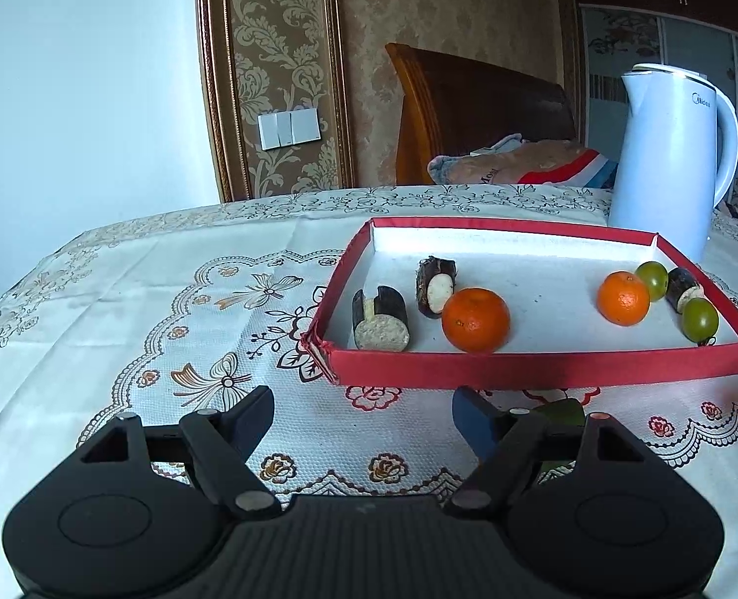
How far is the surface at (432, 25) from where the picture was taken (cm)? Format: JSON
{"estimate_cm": 111.5}

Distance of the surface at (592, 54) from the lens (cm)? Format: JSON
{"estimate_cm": 241.3}

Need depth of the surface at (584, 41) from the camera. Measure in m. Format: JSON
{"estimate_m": 2.359}

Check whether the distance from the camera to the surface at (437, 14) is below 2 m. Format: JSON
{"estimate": true}

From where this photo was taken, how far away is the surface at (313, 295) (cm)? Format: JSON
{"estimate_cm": 30.1}

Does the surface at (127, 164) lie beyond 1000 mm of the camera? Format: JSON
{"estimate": false}

